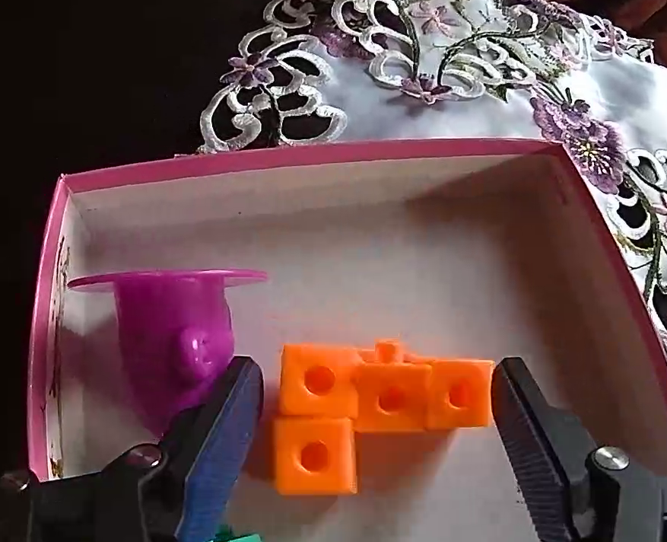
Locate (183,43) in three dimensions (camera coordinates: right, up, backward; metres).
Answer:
(-0.079, 0.115, -0.211)

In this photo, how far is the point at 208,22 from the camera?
0.726 ft

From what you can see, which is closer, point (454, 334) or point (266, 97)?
point (454, 334)

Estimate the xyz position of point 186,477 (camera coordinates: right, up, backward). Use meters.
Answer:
(-0.025, -0.035, -0.071)

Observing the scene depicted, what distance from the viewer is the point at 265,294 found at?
152mm

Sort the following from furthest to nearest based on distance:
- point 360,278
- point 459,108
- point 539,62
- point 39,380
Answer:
point 539,62 > point 459,108 > point 360,278 > point 39,380

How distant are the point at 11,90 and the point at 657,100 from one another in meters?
0.40

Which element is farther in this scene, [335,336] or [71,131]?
[71,131]

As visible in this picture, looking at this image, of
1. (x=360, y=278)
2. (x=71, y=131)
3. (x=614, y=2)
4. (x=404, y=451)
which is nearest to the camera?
(x=404, y=451)

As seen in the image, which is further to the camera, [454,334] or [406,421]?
[454,334]

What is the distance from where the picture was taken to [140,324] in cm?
10.9

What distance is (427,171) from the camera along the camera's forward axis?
0.534 feet

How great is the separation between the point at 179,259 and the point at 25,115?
0.12 metres

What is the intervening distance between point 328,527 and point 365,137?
0.483 ft

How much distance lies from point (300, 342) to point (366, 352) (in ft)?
0.08

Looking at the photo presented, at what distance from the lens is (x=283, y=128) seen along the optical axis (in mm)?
188

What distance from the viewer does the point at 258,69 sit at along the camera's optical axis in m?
0.20

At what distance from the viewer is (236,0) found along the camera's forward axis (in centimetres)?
23.3

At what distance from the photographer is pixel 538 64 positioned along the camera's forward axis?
0.23m

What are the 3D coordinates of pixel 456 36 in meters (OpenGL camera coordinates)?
(0.066, 0.129, -0.228)

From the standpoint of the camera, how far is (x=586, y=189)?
0.15 meters

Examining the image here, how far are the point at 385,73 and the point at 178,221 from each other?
0.12 meters

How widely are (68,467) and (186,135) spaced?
13.6 cm
